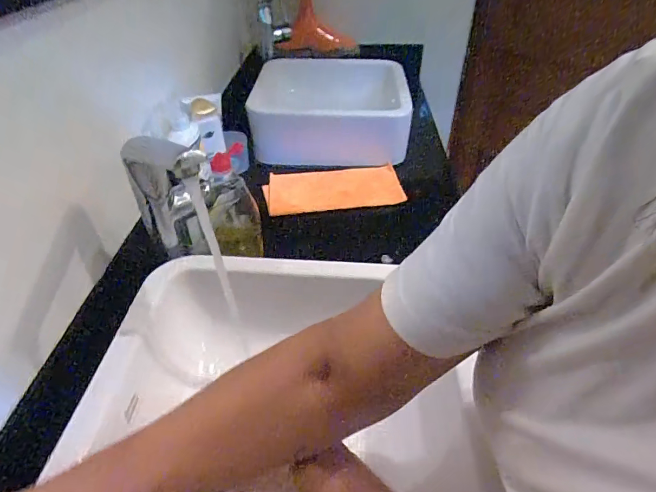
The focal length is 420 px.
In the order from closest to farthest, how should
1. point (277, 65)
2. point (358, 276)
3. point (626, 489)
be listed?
point (626, 489)
point (358, 276)
point (277, 65)

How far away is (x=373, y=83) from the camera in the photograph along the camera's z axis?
1193 millimetres

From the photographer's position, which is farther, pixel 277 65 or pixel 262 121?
pixel 277 65

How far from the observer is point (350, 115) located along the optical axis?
939 millimetres

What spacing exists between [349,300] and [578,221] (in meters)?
0.380

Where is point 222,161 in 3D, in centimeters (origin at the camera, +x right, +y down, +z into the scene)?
(-15.9, -12.7, 62.0)

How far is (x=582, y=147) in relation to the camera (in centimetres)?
18.9

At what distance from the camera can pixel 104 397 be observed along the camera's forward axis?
0.421 meters

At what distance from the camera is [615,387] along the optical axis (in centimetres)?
20.7

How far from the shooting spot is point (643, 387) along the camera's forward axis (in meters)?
0.197

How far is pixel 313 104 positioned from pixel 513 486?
43.69 inches

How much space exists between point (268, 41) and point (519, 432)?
1.314 meters

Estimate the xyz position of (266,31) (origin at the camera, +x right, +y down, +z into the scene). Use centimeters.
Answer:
(-18.6, -64.1, 123.9)

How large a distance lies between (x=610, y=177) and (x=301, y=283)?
39.6cm

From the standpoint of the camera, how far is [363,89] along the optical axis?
3.945 feet

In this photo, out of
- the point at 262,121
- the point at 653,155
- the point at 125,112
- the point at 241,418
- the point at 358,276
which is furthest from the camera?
the point at 262,121

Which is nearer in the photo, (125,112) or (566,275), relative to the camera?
(566,275)

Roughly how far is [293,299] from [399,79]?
35.21 inches

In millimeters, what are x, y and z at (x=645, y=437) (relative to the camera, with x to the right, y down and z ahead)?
(149, 90, 200)

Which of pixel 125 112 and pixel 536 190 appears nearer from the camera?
pixel 536 190

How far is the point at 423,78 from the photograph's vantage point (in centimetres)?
144.6

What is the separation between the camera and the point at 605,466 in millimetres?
210

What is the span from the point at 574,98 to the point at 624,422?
159 mm
